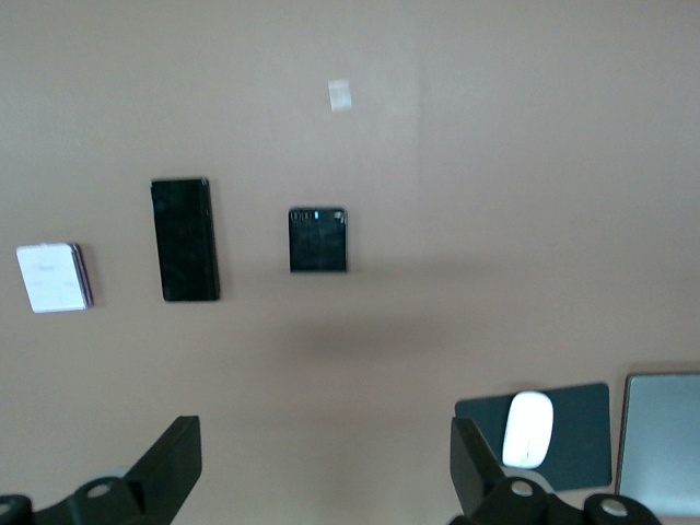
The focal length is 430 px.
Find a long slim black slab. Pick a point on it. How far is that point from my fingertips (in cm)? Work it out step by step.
Where the fingertips would meet: at (326, 427), depth ≈ 16.4 cm
Long slim black slab: at (185, 240), depth ≈ 53.8 cm
Ahead = object depth - fingertip depth = 53.8 - 16.4 = 37.4 cm
Right of the fingertips ≈ -20.3 cm
Down from the fingertips ≈ -9.7 cm
Straight-line distance = √(ahead² + right² + down²) = √(37.4² + (-20.3)² + (-9.7)²) = 43.6 cm
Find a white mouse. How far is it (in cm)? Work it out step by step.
Location: (528, 428)
Opposite edges: (505, 426), (552, 433)
Apparent size = √((552 - 505)² + (433 - 426)²) = 48 px
Physical size ≈ 6.2 cm
Distance from the camera = focal length × physical size / apparent size = 430 × 6.2 / 48 = 55.5 cm
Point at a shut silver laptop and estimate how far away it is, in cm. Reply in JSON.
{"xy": [662, 444], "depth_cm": 56.5}
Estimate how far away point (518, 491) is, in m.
0.102
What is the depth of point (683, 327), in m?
0.542
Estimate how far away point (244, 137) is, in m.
0.509
